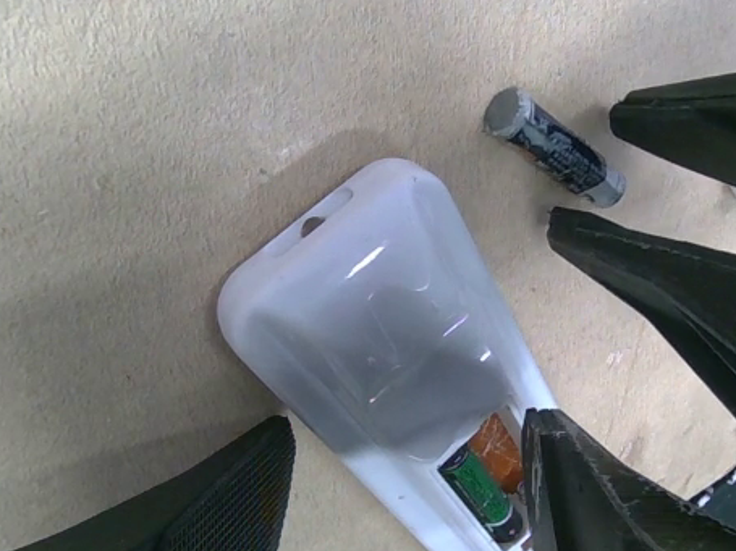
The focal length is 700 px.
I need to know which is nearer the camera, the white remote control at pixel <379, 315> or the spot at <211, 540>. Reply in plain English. Pretty sure it's the spot at <211, 540>.
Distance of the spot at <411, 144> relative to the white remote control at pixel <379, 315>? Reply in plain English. I get 3.6 cm.
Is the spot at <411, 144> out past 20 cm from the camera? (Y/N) N
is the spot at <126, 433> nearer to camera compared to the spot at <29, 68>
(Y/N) N
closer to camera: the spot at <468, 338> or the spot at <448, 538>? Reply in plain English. The spot at <468, 338>, it seems.
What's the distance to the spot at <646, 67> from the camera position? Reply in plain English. About 16.4 cm from the camera.
